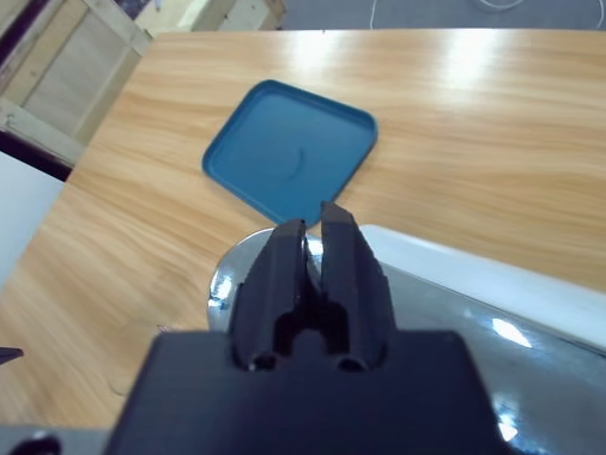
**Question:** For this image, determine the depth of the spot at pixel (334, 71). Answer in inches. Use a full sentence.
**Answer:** The spot at pixel (334, 71) has a depth from the camera of 19.5 inches.

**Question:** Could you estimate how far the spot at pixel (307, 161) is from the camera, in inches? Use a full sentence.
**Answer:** The estimated depth of the spot at pixel (307, 161) from the camera is 17.8 inches.

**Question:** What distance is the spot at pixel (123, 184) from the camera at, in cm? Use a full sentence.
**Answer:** The camera sees the spot at pixel (123, 184) at a depth of 62.4 centimeters.

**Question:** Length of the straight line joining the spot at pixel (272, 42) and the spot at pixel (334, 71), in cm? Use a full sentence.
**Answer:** In the real scene, the spot at pixel (272, 42) and the spot at pixel (334, 71) are separated by 15.1 centimeters, point to point.

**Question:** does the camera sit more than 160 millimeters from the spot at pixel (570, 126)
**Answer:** yes

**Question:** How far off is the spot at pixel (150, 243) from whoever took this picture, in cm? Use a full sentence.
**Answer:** Relative to the camera, the spot at pixel (150, 243) sits at a depth of 53.3 centimeters.

